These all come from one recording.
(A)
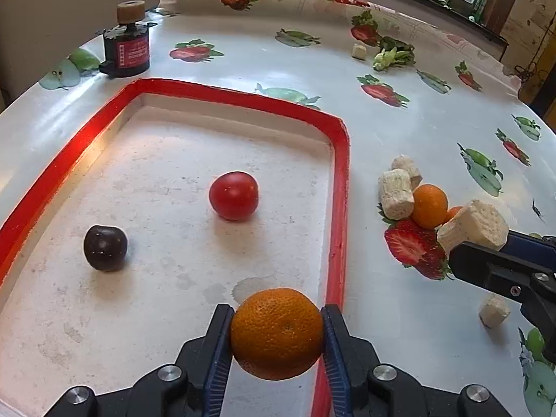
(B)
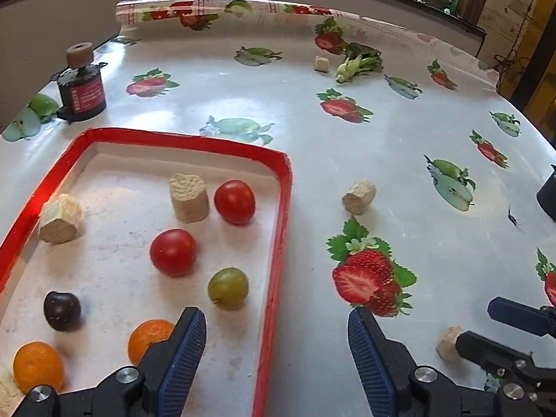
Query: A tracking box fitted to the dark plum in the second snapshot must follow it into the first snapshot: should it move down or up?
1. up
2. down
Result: 1. up
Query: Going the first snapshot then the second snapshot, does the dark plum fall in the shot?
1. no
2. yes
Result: 2. yes
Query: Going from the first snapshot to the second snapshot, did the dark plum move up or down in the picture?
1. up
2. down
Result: 2. down
